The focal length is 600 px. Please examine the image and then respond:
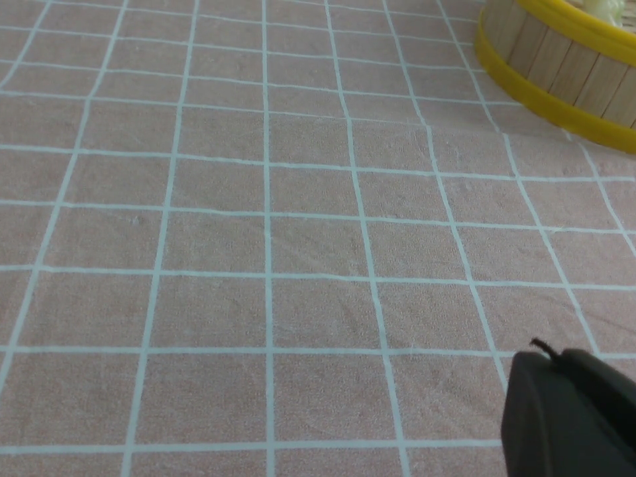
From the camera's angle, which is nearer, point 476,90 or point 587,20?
point 587,20

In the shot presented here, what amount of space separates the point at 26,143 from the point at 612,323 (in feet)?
0.98

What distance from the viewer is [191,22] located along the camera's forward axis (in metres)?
0.41

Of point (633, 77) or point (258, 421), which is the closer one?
point (258, 421)

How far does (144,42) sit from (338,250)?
0.682 feet

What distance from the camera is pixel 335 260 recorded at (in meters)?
0.28

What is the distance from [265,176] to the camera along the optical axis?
1.029 ft

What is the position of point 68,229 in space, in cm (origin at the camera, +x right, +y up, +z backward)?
(-11.2, 0.4, -26.9)

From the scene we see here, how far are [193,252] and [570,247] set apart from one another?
0.622 feet

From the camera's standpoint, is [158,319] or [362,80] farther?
[362,80]

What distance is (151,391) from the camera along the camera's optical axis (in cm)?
22.0

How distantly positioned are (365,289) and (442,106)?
0.17 metres

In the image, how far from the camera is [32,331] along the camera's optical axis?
0.23m

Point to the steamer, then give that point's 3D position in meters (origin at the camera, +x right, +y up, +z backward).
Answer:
(607,87), at (0.171, 0.090, -0.357)

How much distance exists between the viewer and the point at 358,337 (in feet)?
0.82

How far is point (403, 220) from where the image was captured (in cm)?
30.4

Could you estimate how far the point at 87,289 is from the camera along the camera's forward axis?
0.25 meters

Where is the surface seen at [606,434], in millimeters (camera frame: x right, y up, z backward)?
(43, -29, -89)
